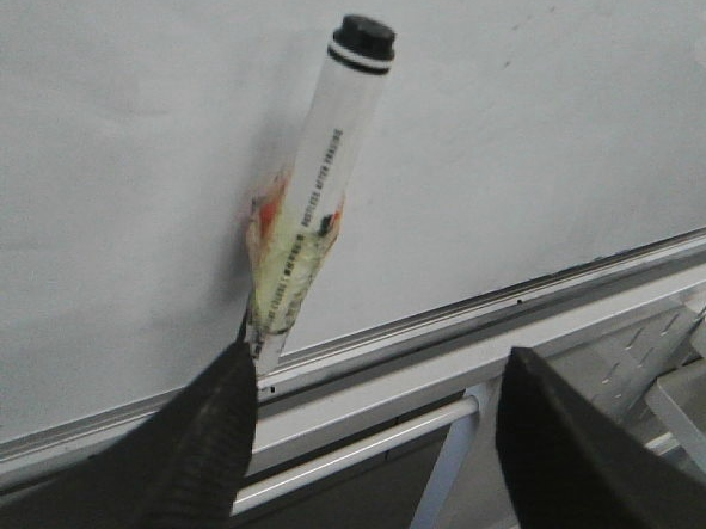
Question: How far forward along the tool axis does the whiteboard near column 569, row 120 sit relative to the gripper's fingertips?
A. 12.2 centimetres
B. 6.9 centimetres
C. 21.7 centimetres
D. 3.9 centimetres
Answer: A

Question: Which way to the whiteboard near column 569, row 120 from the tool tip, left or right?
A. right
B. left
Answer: A

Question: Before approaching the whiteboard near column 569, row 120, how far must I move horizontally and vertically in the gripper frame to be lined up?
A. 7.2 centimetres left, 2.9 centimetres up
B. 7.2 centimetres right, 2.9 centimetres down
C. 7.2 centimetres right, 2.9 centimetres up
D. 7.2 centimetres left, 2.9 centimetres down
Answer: C

